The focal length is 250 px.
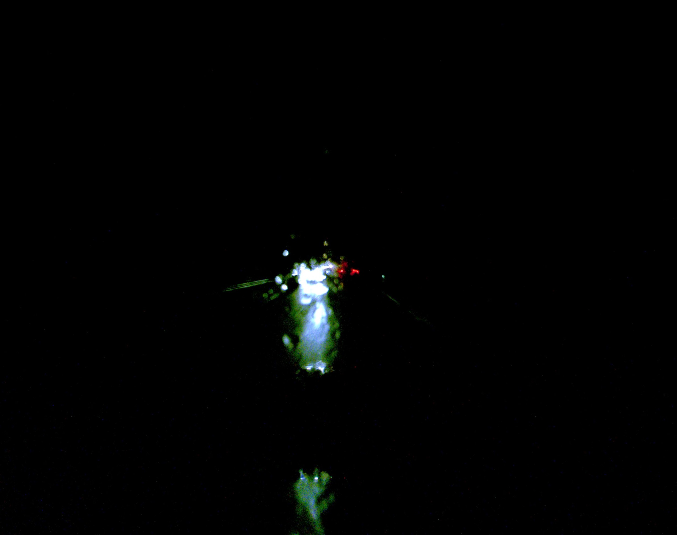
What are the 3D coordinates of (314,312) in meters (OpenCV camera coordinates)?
(-0.90, 1.45, 7.99)

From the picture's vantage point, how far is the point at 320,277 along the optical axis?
25.8m

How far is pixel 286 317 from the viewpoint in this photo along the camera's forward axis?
24.1ft

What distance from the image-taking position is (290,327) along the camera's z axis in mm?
6468

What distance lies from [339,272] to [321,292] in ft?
56.1

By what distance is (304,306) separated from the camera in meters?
9.54

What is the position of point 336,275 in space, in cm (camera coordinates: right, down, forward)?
(-82, 121, 3120)

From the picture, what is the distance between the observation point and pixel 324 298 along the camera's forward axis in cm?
1177

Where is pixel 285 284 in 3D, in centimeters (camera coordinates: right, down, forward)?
(-518, 164, 2270)

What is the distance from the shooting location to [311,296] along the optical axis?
1225cm

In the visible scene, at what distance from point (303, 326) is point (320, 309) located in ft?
7.73

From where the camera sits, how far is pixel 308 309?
28.6ft

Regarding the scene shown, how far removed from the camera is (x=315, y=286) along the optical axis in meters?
25.6

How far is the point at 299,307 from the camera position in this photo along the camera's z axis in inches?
362
